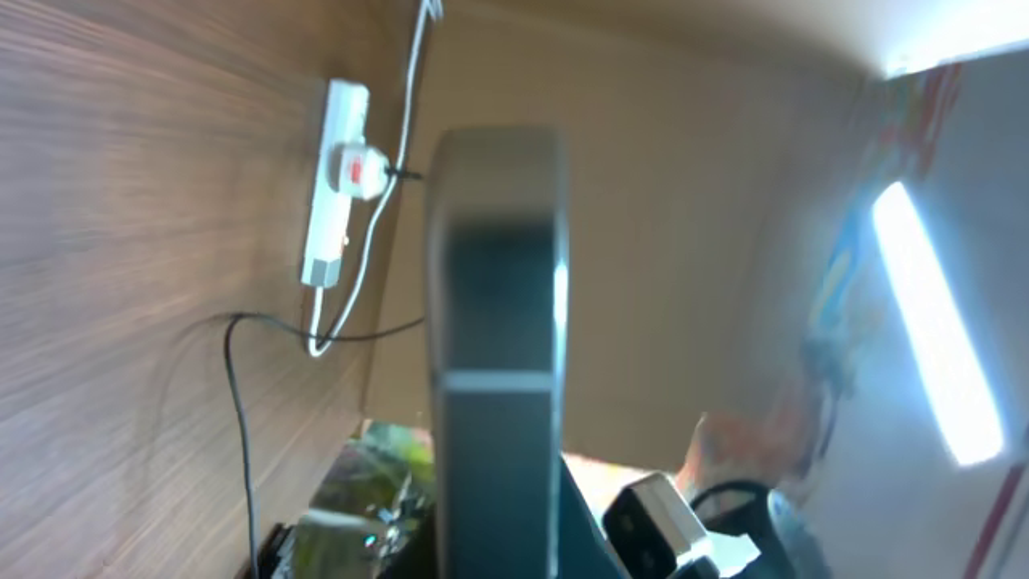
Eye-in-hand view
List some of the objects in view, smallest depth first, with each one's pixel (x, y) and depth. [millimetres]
white power plug: [362, 174], 486 mm
white power strip: [348, 105], 487 mm

